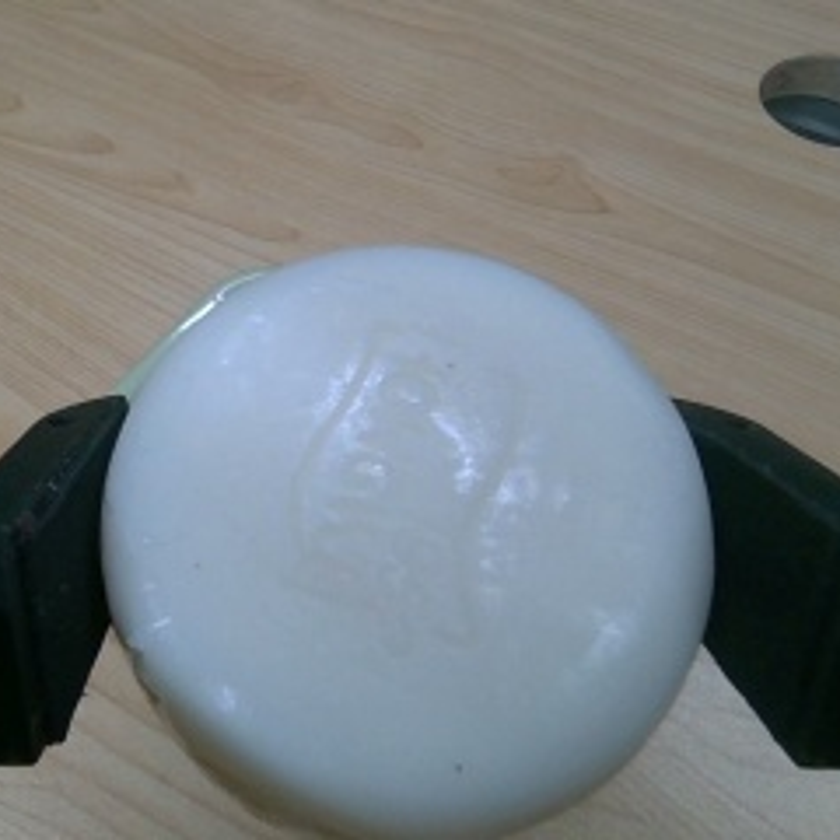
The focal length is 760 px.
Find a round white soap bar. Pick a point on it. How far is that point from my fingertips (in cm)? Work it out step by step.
Where the fingertips would meet: at (384, 464), depth ≈ 11.2 cm
Round white soap bar: at (411, 533), depth ≈ 7.3 cm
Forward = object depth - fingertip depth = 7.3 - 11.2 = -3.9 cm
Right of the fingertips ≈ -0.1 cm
Down from the fingertips ≈ 0.4 cm
Straight-line distance = sqrt(forward^2 + right^2 + down^2) = sqrt((-3.9)^2 + (-0.1)^2 + 0.4^2) = 3.9 cm
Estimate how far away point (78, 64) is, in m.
0.31
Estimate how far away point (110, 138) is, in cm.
28.1
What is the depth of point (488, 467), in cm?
7.5
